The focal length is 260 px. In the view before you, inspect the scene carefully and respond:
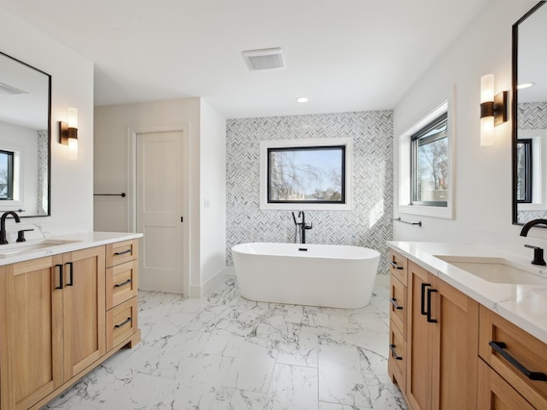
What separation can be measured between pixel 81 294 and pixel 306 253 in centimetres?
257

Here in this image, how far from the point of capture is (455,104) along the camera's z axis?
2.07m

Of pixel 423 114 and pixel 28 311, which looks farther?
pixel 423 114

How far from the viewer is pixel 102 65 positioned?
2.41 meters

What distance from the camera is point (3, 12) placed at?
1657 mm

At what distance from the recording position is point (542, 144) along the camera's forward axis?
4.17 ft

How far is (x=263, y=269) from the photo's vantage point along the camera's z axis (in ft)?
9.93

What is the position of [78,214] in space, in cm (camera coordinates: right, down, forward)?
(-166, 8, 219)

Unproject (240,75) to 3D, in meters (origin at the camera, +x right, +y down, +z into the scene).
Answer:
(-0.34, -1.30, 2.64)

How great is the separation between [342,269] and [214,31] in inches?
97.8

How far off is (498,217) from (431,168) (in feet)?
4.49

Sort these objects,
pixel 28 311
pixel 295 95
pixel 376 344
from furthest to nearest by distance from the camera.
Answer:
pixel 295 95 → pixel 376 344 → pixel 28 311

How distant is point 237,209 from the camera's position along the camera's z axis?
4107 mm

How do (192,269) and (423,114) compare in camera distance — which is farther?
(192,269)

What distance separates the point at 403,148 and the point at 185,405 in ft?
11.2

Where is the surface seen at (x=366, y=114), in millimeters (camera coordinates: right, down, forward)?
(1309, -1289, 3762)

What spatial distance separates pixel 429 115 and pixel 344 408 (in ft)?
8.26

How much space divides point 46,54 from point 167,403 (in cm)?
258

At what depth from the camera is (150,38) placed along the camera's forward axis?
2020 mm

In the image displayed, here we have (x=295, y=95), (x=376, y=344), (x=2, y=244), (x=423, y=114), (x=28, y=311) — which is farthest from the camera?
(x=295, y=95)

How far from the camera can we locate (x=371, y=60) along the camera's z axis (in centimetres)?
237

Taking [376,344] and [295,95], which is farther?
[295,95]

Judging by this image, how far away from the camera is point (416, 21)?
72.9 inches
